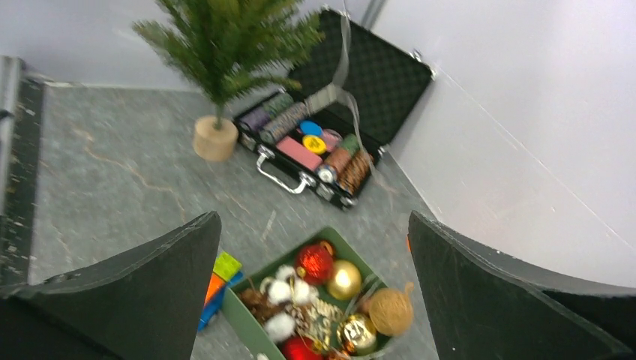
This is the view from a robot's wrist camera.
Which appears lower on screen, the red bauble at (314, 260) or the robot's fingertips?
In the image, the red bauble at (314, 260) appears lower than the robot's fingertips.

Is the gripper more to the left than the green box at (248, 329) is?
Nope

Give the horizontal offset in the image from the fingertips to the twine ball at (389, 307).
About 9.6 centimeters right.

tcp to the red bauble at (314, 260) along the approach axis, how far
Something like 11.8 centimeters.

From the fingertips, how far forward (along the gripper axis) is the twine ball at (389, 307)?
5.8 centimeters ahead.

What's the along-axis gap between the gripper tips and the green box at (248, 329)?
Still 2.6 centimeters.

